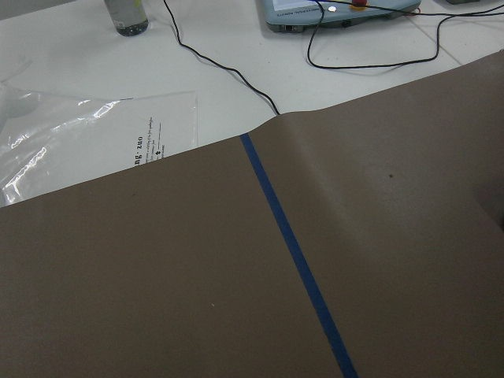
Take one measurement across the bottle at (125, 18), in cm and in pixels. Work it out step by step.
Real span ≈ 6.9 cm
Edges: (111, 18), (146, 18)
Span in the image = 146 − 111 = 35 px
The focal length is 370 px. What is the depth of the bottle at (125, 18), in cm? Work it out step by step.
Distance from the camera = focal length × real span / span in the image = 370 × 6.9 / 35 = 72.9 cm
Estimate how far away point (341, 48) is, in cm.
66.8
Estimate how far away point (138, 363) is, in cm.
28.8
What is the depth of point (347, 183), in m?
0.367
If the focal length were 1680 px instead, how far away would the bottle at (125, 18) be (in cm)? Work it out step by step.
Distance from the camera = focal length × real span / span in the image = 1680 × 6.9 / 35 = 331.2 cm
